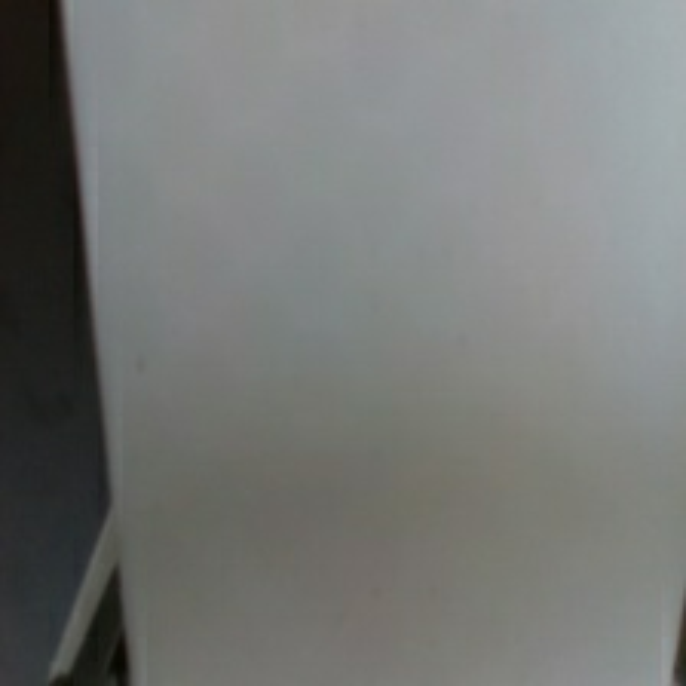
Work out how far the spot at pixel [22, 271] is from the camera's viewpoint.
0.203 meters
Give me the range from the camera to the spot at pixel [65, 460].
0.219 meters
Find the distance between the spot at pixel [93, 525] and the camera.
0.226 meters
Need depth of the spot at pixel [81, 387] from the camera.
0.215 meters
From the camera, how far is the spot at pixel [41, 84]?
0.192 meters
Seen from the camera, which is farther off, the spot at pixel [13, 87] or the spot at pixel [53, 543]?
The spot at pixel [53, 543]
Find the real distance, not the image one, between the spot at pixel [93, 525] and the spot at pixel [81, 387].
0.038 meters
